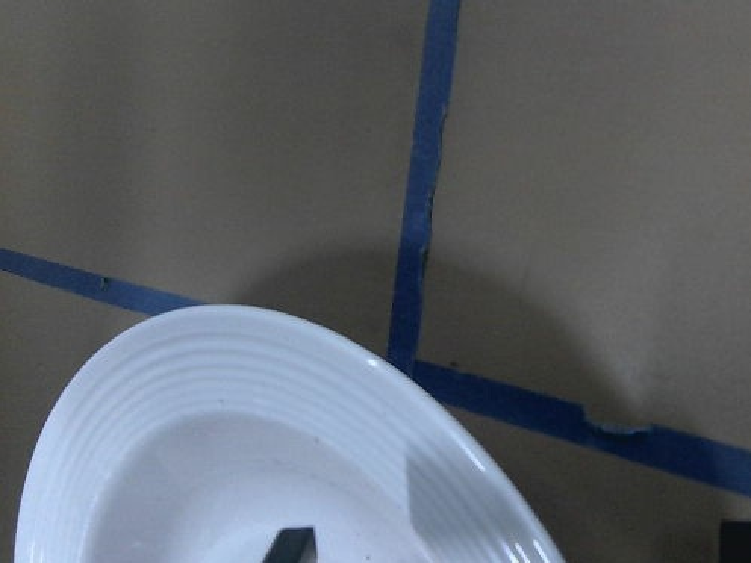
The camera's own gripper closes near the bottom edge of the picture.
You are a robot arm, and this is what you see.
(1) displacement to the plate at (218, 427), fingertip origin, gripper axes
Answer in millimetres.
Solution: left: 80 mm / up: 17 mm / forward: 38 mm
